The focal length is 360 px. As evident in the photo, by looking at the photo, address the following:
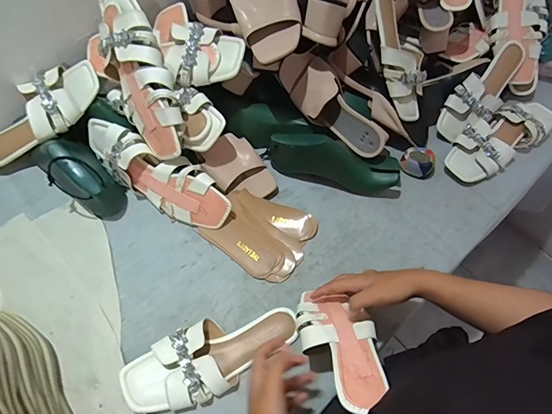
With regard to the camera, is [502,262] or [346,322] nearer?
[346,322]

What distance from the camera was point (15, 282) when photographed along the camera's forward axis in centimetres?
59.0

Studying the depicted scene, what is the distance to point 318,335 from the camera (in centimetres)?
45.7

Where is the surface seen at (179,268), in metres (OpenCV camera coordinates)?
(-0.152, 0.099, 0.608)

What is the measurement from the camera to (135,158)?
62.0cm

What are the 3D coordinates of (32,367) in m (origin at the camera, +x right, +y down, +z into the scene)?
(-0.291, 0.195, 0.480)

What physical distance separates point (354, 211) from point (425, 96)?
265 mm

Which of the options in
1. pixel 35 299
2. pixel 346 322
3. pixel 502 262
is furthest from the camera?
pixel 502 262

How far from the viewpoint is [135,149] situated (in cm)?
60.7

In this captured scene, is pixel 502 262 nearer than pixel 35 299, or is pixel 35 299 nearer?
pixel 35 299

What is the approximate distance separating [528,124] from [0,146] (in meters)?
0.94

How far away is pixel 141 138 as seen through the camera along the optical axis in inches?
24.54

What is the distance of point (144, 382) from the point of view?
0.52 metres

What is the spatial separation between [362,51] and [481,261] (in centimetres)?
105.2

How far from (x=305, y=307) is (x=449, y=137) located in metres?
0.45

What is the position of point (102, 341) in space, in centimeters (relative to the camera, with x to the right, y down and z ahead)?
(-24.4, 19.2, 55.3)

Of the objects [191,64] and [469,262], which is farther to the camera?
[469,262]

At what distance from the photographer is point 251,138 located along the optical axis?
680 millimetres

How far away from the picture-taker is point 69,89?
2.062 feet

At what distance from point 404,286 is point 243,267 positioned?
0.26 metres

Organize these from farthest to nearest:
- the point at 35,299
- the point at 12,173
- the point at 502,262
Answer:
the point at 502,262 → the point at 12,173 → the point at 35,299

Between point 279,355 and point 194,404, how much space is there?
146mm

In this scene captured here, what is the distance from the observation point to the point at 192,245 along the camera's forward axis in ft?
2.04
